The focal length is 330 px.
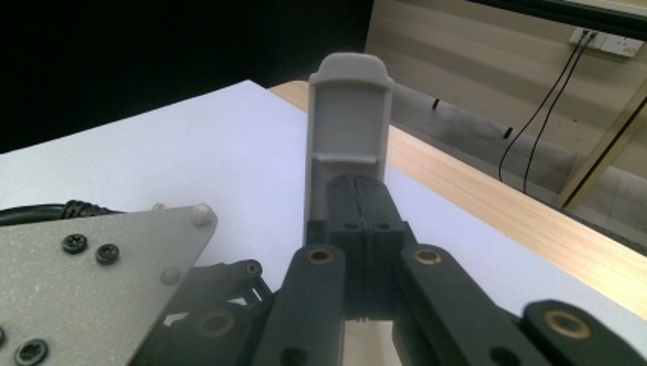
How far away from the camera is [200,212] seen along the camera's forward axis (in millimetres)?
89

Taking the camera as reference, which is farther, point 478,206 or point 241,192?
point 478,206

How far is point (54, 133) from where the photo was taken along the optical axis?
604mm

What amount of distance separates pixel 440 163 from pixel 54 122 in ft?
2.175

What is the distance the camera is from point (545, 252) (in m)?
0.309

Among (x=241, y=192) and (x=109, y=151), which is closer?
(x=241, y=192)

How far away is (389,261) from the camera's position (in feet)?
0.261

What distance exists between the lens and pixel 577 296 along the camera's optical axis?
0.248 metres

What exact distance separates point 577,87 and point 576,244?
1.042 metres

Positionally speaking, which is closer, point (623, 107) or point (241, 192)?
point (241, 192)

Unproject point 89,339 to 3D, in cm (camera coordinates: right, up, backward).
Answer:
(-4.4, -3.0, -6.3)

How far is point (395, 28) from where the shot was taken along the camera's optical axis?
138.3 cm

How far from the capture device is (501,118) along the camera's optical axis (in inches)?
50.61

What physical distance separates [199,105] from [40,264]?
0.396 meters

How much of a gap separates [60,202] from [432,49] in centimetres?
135.5

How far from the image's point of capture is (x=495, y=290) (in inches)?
9.78

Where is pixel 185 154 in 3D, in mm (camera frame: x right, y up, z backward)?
(-146, 30, -352)

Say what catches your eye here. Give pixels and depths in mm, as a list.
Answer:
- wooden strip [534, 221]: 337 mm
